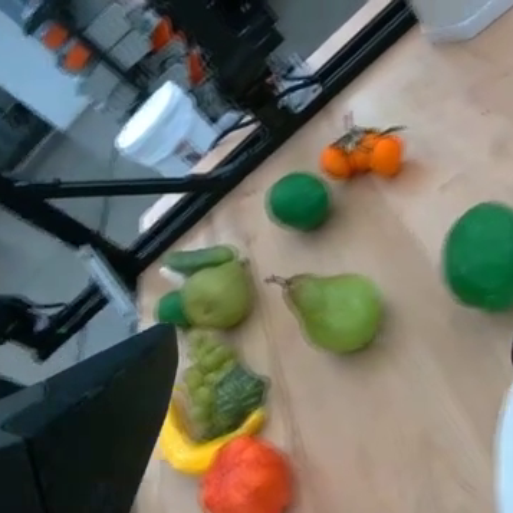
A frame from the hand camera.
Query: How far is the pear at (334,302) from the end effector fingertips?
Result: About 28.8 centimetres.
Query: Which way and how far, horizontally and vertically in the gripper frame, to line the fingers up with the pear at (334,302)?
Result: 1.9 centimetres to the right, 11.6 centimetres down.
